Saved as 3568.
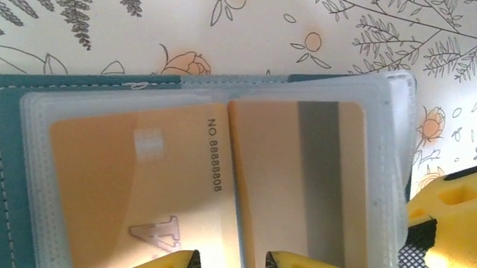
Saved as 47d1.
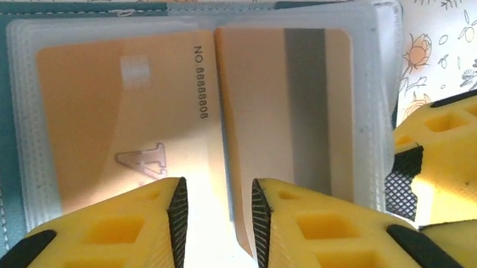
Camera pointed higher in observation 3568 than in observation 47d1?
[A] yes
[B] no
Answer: A
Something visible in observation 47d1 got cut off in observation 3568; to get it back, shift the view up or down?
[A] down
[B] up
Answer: A
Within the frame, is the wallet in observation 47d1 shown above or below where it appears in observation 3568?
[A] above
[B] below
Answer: A
